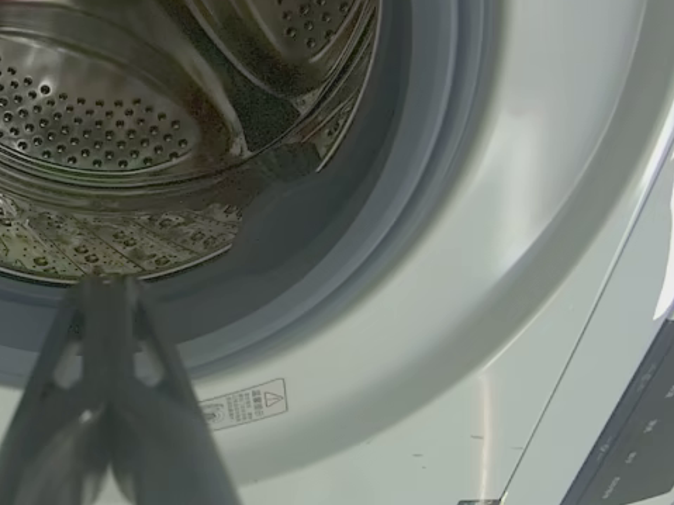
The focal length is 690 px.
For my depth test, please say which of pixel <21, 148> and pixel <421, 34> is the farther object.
pixel <21, 148>
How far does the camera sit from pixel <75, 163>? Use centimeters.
69.5
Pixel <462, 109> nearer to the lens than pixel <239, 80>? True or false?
True.
